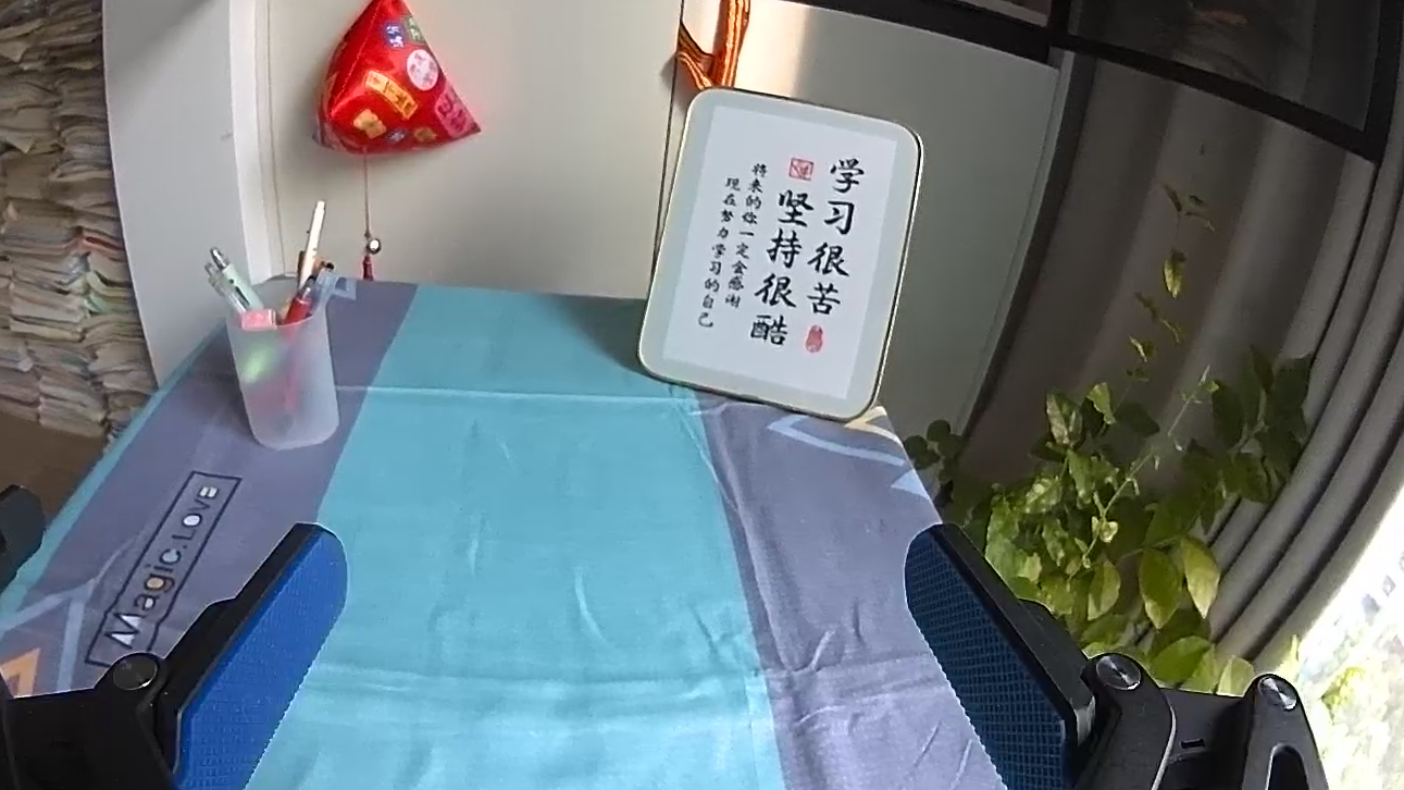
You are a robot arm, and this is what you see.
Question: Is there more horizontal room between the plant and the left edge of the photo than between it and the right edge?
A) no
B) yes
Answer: B)

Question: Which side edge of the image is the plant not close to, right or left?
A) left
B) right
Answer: A)

